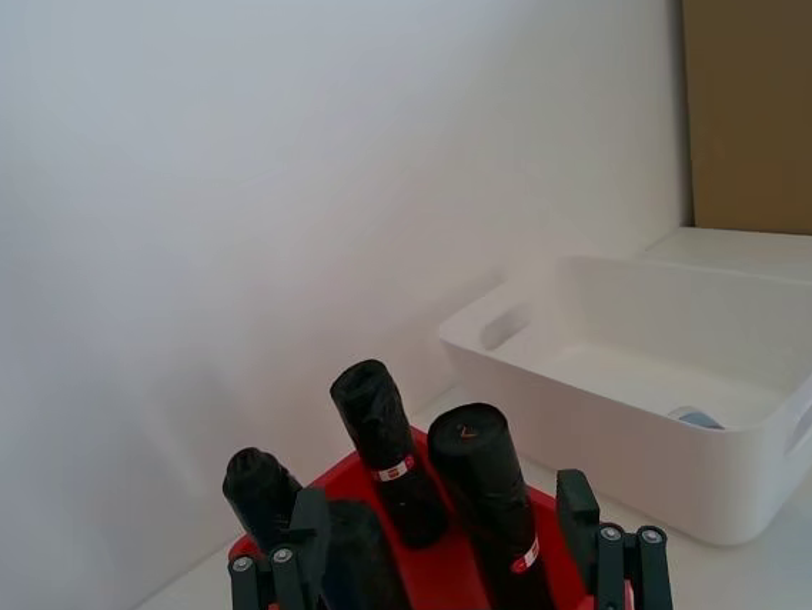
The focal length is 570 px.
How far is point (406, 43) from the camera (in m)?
0.540
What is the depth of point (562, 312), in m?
0.626
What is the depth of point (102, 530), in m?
0.450
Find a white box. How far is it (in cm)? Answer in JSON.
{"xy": [585, 355], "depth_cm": 62.4}
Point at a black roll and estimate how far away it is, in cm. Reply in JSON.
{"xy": [471, 449], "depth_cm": 29.9}
